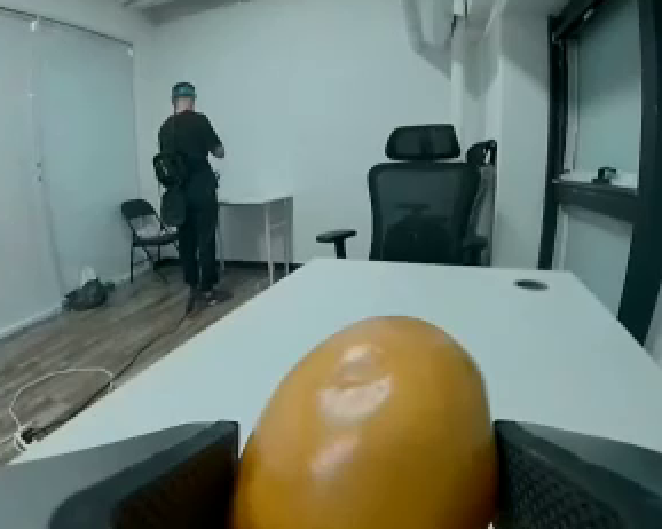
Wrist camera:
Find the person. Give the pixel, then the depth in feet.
[191, 191], 8.4 feet
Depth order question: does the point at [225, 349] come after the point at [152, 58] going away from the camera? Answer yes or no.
No.
